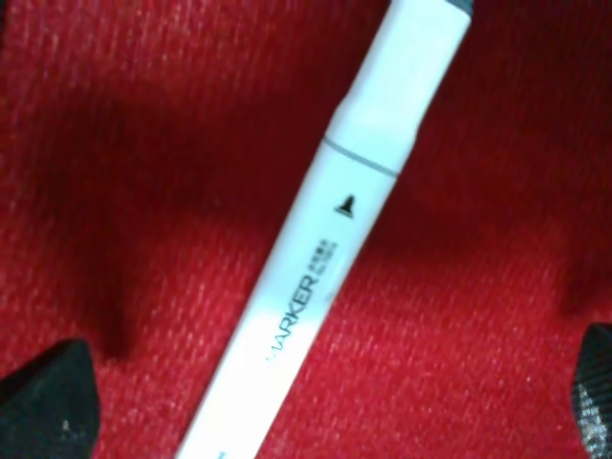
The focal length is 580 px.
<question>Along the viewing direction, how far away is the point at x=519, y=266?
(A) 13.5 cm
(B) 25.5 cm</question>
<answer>A</answer>
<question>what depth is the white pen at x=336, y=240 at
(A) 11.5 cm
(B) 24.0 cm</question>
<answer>A</answer>
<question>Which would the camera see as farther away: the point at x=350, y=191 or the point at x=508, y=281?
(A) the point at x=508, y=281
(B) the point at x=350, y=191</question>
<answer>A</answer>
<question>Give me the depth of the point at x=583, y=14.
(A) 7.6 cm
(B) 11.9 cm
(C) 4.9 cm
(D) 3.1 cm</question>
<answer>B</answer>
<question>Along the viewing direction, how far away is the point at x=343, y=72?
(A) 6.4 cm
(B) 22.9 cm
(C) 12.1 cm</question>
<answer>C</answer>
